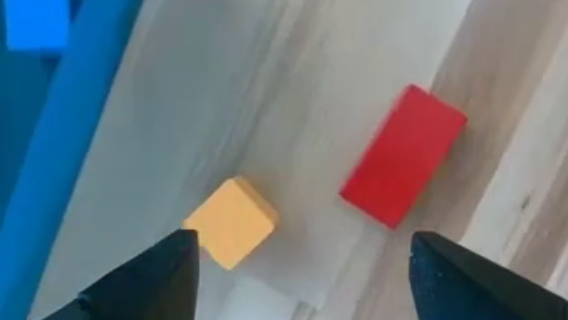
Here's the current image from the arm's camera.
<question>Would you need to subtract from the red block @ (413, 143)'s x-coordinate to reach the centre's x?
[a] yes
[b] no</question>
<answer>[a] yes</answer>
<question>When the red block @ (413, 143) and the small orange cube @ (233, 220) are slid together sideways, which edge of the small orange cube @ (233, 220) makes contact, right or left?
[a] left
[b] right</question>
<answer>[b] right</answer>
